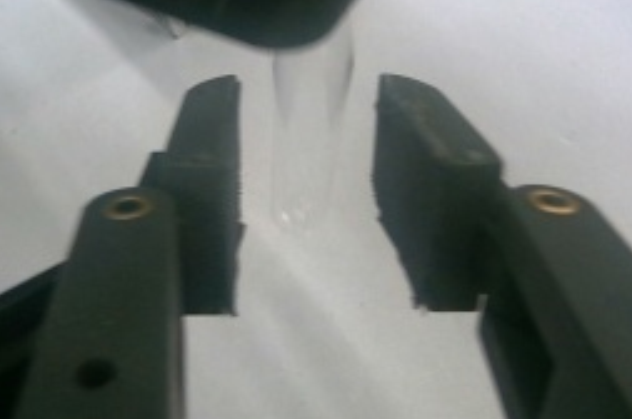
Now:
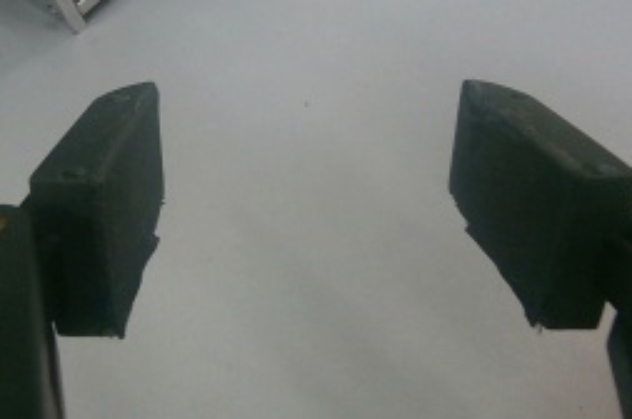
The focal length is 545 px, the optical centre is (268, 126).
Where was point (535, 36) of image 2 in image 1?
out of view
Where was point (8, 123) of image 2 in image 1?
[103, 131]
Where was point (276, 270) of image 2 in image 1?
[405, 337]
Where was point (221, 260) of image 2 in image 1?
[342, 318]
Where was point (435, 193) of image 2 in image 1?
hidden
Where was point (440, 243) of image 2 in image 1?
hidden
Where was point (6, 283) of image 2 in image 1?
on the gripper
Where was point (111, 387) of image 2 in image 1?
out of view
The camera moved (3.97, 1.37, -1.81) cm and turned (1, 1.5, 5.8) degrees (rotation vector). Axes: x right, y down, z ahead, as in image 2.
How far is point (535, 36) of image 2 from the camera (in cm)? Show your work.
Match in image 1: out of view, so can't triangulate
Depth: about 21.6 cm
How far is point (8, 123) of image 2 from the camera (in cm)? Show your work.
Match in image 1: (103, 131)
Lens distortion: small
Without the rotation = (103, 131) rotated by (-1, -1.5, -5.8) degrees = (89, 158)
Parallax in x = 89 - 8 = 81 px
Pixels from centre = 89 - 268 = -179 px
Depth = (focal length * move right - pixels from centre * move ahead) / parallax = (545 * 3.97 - (-179) * (-1.81)) / 81 = (2163.65 - 323.99) / 81 = 1839.66 / 81 = 22.7 cm
